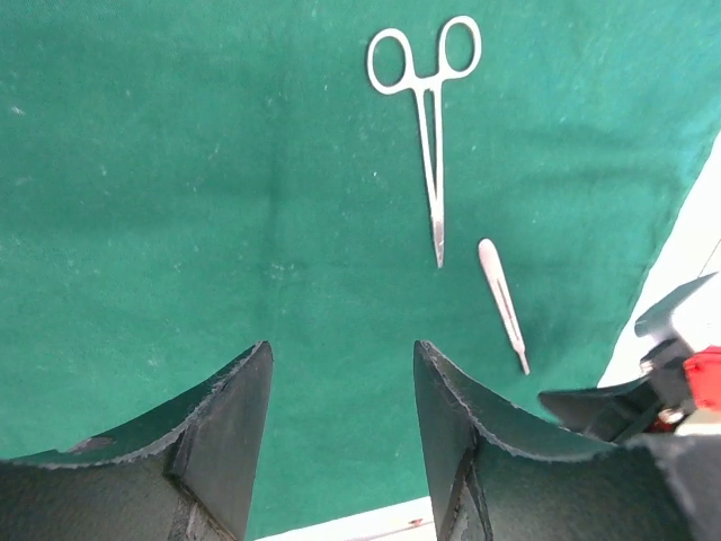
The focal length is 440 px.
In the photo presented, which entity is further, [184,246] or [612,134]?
[612,134]

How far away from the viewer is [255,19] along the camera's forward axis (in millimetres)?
169

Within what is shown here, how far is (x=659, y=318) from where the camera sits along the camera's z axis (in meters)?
0.164

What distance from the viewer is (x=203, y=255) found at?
20.4 centimetres

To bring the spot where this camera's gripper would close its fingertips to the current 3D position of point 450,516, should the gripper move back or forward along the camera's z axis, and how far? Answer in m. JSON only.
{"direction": "back", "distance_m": 0.056}

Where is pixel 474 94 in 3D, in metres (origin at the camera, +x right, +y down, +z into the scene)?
(0.054, -0.090, 0.219)

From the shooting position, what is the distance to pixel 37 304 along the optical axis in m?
0.187

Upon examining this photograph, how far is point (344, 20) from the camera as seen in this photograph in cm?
18.1

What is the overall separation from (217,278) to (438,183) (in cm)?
12.3

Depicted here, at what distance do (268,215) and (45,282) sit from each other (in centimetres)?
9.8

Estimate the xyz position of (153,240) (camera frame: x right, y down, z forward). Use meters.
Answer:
(-0.095, -0.015, 0.193)

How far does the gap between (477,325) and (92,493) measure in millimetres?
267

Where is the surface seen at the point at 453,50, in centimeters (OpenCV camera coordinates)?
(4.0, -10.5, 20.5)

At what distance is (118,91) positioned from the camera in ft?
0.537

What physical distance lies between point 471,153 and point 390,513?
29.5 cm

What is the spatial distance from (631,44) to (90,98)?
10.58 inches

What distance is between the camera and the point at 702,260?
14.45 inches

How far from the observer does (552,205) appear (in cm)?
27.2

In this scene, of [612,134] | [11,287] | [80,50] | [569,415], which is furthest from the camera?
[569,415]

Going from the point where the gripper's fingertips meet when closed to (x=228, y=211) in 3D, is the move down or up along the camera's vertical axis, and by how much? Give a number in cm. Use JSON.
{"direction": "up", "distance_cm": 5.3}

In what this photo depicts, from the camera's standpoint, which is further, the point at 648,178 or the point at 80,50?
the point at 648,178

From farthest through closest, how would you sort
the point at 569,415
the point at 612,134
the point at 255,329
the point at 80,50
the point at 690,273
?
the point at 690,273, the point at 569,415, the point at 612,134, the point at 255,329, the point at 80,50

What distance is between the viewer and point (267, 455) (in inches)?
10.88

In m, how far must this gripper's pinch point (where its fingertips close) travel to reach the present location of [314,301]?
0.093

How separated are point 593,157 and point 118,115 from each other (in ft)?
0.834

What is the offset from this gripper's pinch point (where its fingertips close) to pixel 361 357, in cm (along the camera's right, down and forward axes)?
(0.4, 2.7, 12.0)

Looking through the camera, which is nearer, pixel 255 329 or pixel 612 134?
pixel 255 329
